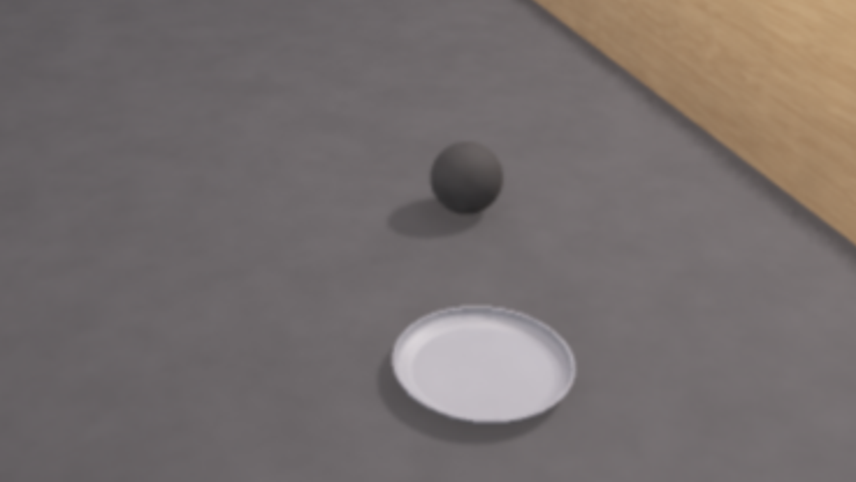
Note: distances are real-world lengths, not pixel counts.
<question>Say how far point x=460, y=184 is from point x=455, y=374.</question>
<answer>237 mm</answer>
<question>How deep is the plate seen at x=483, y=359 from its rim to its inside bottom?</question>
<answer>11 mm</answer>
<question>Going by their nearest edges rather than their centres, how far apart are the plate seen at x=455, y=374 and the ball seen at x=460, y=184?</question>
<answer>154 mm</answer>
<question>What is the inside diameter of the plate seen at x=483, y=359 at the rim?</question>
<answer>139 mm</answer>
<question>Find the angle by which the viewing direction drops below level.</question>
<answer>32 deg</answer>
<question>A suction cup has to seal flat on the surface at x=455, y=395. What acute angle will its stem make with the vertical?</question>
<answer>0 deg</answer>
